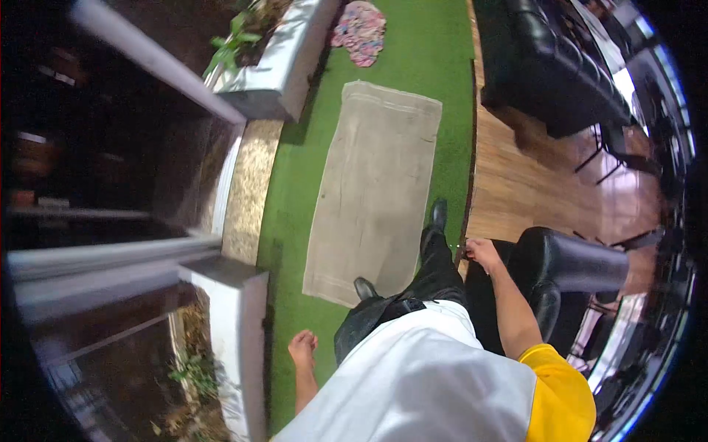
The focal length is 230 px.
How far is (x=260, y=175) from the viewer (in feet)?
4.364

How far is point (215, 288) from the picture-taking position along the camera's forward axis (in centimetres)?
89.0

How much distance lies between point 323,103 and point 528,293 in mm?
1471

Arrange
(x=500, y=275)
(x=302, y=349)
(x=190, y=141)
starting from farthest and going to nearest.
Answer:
(x=190, y=141)
(x=302, y=349)
(x=500, y=275)

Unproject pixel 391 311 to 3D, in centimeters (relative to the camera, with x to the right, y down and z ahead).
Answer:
(8.2, 22.0, 47.7)

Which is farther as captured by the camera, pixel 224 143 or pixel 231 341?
pixel 224 143

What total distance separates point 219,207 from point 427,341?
4.853ft

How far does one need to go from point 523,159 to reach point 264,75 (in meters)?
1.701

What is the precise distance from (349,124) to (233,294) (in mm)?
1155

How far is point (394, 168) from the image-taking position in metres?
1.327

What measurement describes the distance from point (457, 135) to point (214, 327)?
5.796 feet

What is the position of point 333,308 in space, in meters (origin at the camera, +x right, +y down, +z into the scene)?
(-0.134, 0.561, 1.269)

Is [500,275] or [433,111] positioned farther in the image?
[433,111]

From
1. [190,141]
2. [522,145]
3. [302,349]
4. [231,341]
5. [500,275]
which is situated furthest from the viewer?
[190,141]

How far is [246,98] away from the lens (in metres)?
1.140

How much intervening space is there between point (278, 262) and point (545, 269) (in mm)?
1369

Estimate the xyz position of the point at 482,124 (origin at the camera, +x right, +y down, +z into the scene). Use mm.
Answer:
(853, -602, 1272)

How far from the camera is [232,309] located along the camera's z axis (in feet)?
2.938

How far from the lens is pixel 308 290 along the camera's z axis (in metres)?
1.308

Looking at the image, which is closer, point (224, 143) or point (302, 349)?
point (302, 349)

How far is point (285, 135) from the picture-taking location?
133.9cm

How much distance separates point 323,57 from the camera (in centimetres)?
130.7

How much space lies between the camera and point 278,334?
129.3cm
